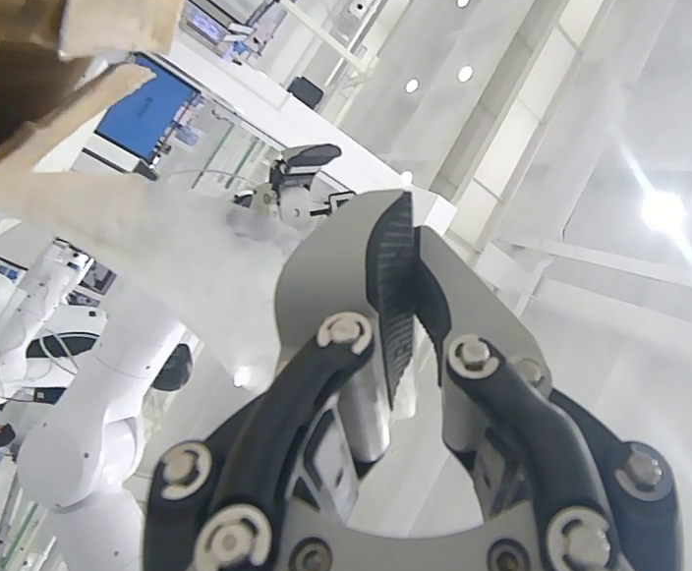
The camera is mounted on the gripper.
Q1. closer one? the surface at (541, 15) / the surface at (634, 404)
Use a full sentence.
A1. In this photo, of the surface at (541, 15) and the surface at (634, 404), the one closer to the camera is the surface at (634, 404).

Q2. What's the z-distance of the surface at (388, 277) from the camera? A rough figure will do. Use a full sentence.
A2. The z-distance from the camera to the surface at (388, 277) is 0.1 m.

Q3. What's the depth of the surface at (53, 332) in this frame? A rough figure will do. Use a full sentence.
A3. The surface at (53, 332) is at a depth of 1.8 m.

Q4. The surface at (604, 467) nearer to the lens than the surface at (637, 137)? Yes or no?
A4. yes

Q5. The surface at (548, 463): less than 0.13 m from camera? Yes or no?
A5. yes

Q6. Let me check the distance from the surface at (548, 463) to the surface at (634, 404). A rough figure will do. Use a full sentence.
A6. The actual distance between the surface at (548, 463) and the surface at (634, 404) is close to 5.6 m.

